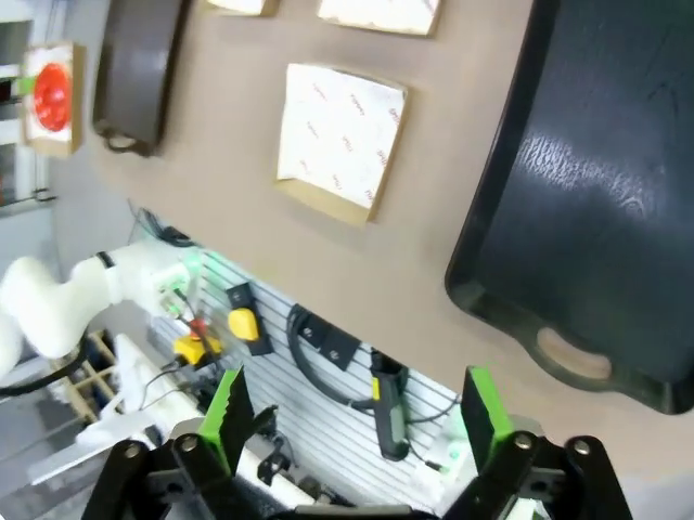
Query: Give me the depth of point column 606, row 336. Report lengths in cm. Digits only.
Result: 30.8
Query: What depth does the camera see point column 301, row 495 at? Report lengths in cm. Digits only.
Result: 76.2
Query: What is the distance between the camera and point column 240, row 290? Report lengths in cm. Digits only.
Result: 74.4
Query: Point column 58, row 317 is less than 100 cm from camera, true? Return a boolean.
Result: True
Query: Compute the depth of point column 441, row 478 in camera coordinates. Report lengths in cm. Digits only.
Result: 58.8
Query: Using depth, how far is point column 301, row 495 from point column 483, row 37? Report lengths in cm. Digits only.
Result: 87.5
